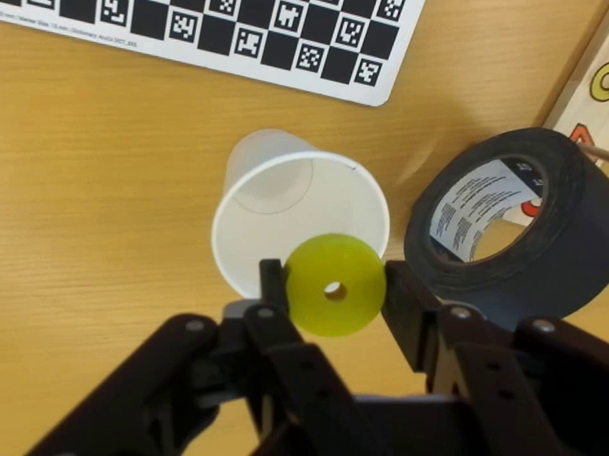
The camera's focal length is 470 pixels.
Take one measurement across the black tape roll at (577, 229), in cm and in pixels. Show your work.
Physical span ~ 12.4 cm
Edges: (448, 163), (587, 303)
Apparent span = sqrt((587 - 448)**2 + (303 - 163)**2) = 197 px
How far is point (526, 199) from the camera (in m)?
0.337
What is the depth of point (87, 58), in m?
0.286
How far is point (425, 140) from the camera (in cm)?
33.6
